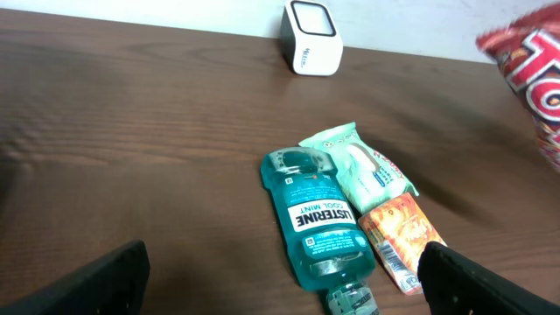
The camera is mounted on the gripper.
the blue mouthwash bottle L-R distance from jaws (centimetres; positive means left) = -3.6
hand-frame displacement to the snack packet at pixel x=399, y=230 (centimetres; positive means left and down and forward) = (-9.9, 8.7, 11.6)
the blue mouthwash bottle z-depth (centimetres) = 21.2
